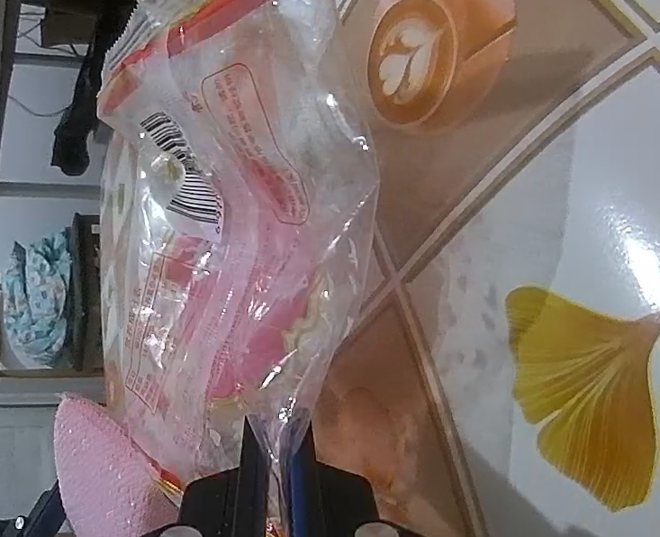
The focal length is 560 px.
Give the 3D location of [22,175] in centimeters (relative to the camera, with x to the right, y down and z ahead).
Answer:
(-100.6, -32.2, 161.7)

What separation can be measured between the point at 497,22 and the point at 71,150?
1502 mm

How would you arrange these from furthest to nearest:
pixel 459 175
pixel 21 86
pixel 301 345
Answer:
1. pixel 21 86
2. pixel 459 175
3. pixel 301 345

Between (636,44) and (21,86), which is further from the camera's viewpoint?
(21,86)

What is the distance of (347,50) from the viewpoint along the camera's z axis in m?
0.190

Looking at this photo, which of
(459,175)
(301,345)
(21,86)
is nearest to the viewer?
(301,345)

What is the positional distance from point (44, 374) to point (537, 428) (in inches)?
68.33

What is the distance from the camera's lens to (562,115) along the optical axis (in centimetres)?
11.5

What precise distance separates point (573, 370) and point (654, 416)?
0.022m

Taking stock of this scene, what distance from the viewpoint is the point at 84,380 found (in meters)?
1.764

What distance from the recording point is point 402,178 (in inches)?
6.40

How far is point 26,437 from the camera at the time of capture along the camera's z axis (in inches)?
69.49

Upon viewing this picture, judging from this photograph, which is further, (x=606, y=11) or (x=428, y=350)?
(x=428, y=350)

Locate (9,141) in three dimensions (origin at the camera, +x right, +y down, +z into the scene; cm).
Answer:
(-104.8, -43.6, 158.8)

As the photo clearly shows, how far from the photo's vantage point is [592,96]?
10.9cm

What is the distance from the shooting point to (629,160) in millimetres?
101

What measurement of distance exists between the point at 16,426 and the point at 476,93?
2.112 metres

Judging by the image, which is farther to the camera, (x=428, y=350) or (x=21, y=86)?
(x=21, y=86)

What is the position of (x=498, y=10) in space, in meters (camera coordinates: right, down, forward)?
(0.045, -0.068, 0.130)

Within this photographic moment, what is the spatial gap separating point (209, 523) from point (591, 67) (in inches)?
4.75

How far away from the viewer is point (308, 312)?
0.115 m

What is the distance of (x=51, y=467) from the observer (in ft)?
5.817

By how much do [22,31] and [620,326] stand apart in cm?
211.1
